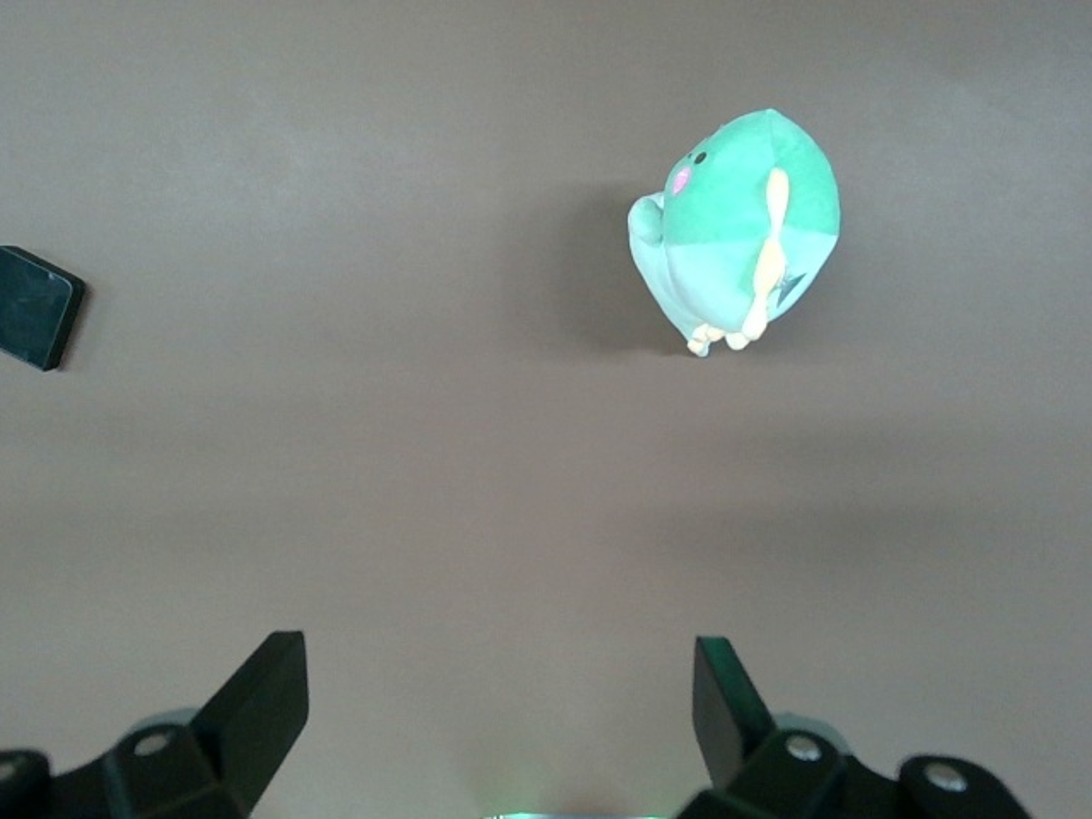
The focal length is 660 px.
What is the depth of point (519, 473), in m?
0.585
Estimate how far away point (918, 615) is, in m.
0.606
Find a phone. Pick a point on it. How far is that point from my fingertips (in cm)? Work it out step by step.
Where the fingertips would meet: pixel (506, 652), depth: about 16.4 cm
Phone: pixel (36, 307), depth: about 54.7 cm
Forward = object depth - fingertip depth = 54.7 - 16.4 = 38.3 cm
Right of the fingertips: about -41.9 cm
Down from the fingertips: about -14.7 cm
Total distance = sqrt(forward^2 + right^2 + down^2) = sqrt(38.3^2 + (-41.9)^2 + (-14.7)^2) = 58.6 cm
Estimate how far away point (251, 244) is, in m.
0.550
